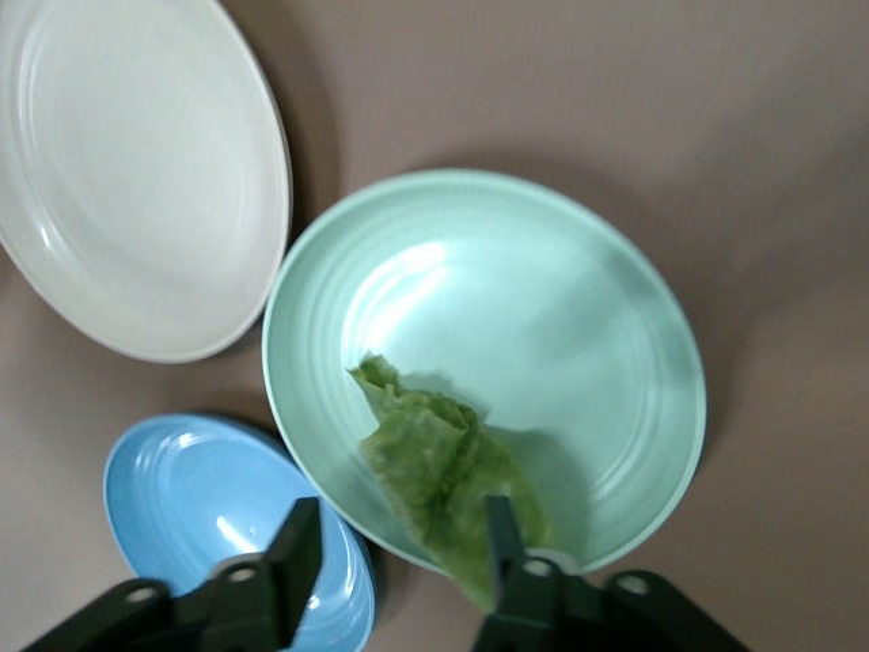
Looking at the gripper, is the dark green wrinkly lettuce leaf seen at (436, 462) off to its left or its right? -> I'm going with right.
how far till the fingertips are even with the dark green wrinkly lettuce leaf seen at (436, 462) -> Roughly 77 mm ahead of the tips.
